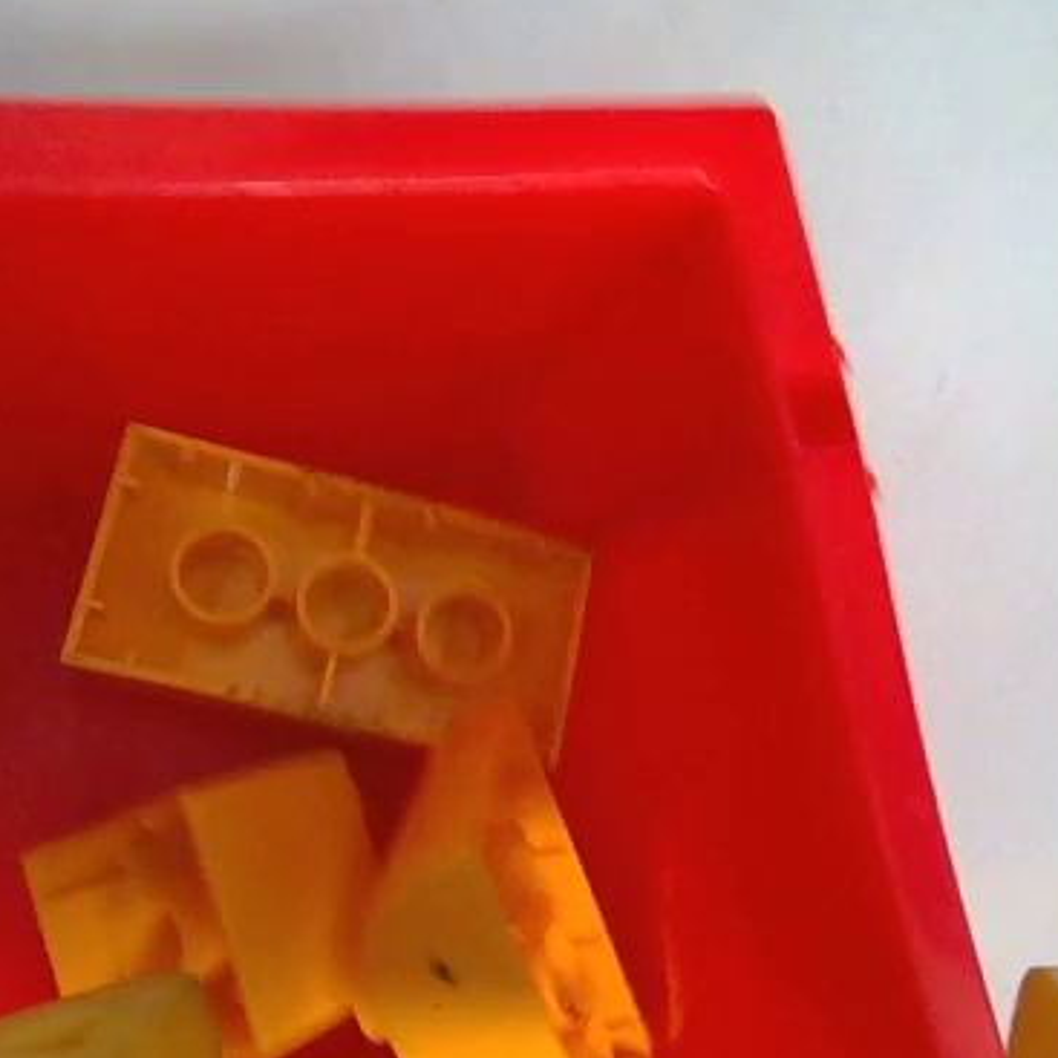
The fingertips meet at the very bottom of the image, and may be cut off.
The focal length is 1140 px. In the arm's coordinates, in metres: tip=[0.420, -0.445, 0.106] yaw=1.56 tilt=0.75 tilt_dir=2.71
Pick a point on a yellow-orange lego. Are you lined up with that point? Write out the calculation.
Yellow-orange lego: at (266, 583)
Spot straight below the gripper: (533, 1003)
Error right in the picture ≈ -0.027 m
Error up in the picture ≈ 0.048 m
Picture right, in the arm's axes = (cos(yaw), sin(yaw)) = (cos(1.56), sin(1.56)) = (0.011, 1.000)
Picture up, in the arm's axes = (-sin(yaw), cos(yaw)) = (-1.000, 0.011)
Move = error right · picture right + error up · picture up = -0.027 · (0.011, 1.000) + 0.048 · (-1.000, 0.011) = (-0.048, -0.026) m
Target = tip + move = (0.420, -0.445) + (-0.048, -0.026) = (0.372, -0.471) m
Length of the move = √((-0.048)² + (-0.026)²) = 0.055 m
Lined up (within 0.02 m)? 0.055 ≥ 0.02, so no
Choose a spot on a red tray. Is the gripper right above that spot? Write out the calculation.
Red tray: at (549, 321)
Spot straight below the gripper: (533, 1003)
Error right in the picture ≈ 0.002 m
Error up in the picture ≈ 0.075 m
Picture right, in the arm's axes = (cos(yaw), sin(yaw)) = (cos(1.56), sin(1.56)) = (0.011, 1.000)
Picture up, in the arm's axes = (-sin(yaw), cos(yaw)) = (-1.000, 0.011)
Move = error right · picture right + error up · picture up = 0.002 · (0.011, 1.000) + 0.075 · (-1.000, 0.011) = (-0.075, 0.003) m
Target = tip + move = (0.420, -0.445) + (-0.075, 0.003) = (0.345, -0.442) m
Length of the move = √((-0.075)² + 0.003²) = 0.075 m
Lined up (within 0.02 m)? 0.075 ≥ 0.02, so no
